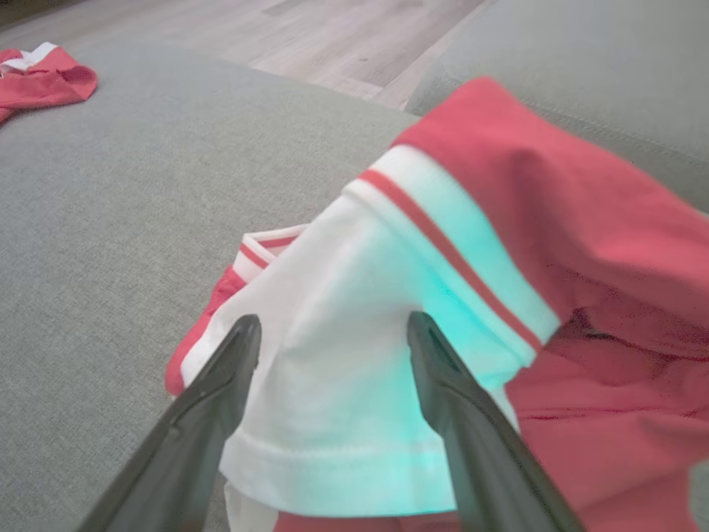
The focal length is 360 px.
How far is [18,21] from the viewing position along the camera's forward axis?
154.1 cm

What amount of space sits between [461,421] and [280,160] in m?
0.242

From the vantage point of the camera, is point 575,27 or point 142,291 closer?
point 142,291

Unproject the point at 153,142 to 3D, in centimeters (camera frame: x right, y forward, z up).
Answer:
(-16.0, 28.7, 9.9)

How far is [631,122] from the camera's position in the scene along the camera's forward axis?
17.12 inches

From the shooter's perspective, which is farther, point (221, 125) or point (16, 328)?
point (221, 125)

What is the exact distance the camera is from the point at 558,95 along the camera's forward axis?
0.461m

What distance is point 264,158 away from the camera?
275 mm

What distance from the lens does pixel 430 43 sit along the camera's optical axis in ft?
4.758

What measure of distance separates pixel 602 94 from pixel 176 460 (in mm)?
559

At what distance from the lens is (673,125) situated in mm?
425

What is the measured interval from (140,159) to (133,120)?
67mm

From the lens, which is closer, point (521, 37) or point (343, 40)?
point (521, 37)

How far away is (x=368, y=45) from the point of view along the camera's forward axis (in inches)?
55.72

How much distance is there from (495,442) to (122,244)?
0.229 m

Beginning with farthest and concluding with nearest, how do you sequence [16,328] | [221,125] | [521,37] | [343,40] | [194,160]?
[343,40] > [521,37] > [221,125] > [194,160] > [16,328]

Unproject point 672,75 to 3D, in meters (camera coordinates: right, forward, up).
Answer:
(0.383, 0.464, 0.229)

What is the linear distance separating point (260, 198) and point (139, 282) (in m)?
0.092

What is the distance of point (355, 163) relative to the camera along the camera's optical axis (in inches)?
10.79

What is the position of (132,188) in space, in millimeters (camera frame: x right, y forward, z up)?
(-156, 248, 54)

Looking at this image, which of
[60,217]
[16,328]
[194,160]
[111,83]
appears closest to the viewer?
[16,328]

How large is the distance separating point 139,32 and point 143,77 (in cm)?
144.3

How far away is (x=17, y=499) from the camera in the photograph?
0.436 feet
